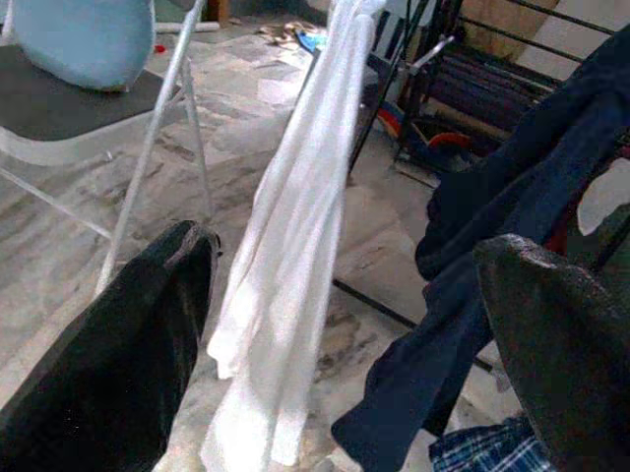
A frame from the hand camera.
[request] camera to point <163, 294> distance pls
[reply] Approx. 68 millimeters
[request] camera to point <581, 372> distance pls
[reply] Approx. 65 millimeters
[request] How far off is point <510, 351> from whoever took this picture?
[reply] Approx. 85 millimeters
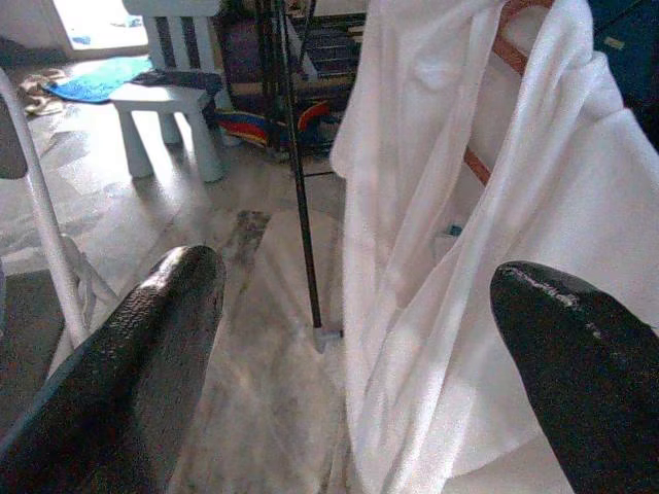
[request] camera to point <496, 70> distance pls
[reply] Approx. 268 millimeters
[request] camera to point <180, 297> distance pls
[reply] Approx. 75 millimeters
[request] How far off is point <177, 340> from whoever took this picture?
[reply] Approx. 72 millimeters
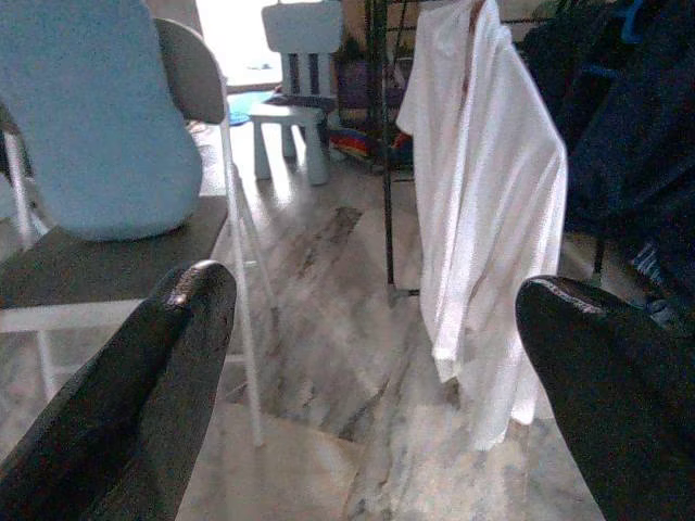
[request] camera to point <216, 86> distance pls
[reply] Approx. 833 millimeters
[request] camera to point <633, 17> distance pls
[reply] Approx. 546 millimeters
[request] How far off is point <414, 401> from whoever took this picture?
[reply] Approx. 993 millimeters
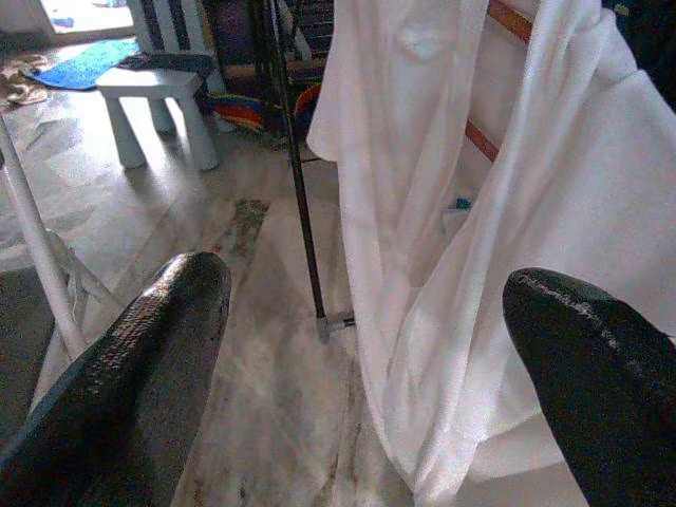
[request] camera to point <303, 325> distance pls
[reply] Approx. 976 millimeters
[request] camera to point <96, 386> distance pls
[reply] Approx. 58 millimeters
[request] How far off is point <582, 192> from whoever took this picture?
[reply] Approx. 202 millimeters
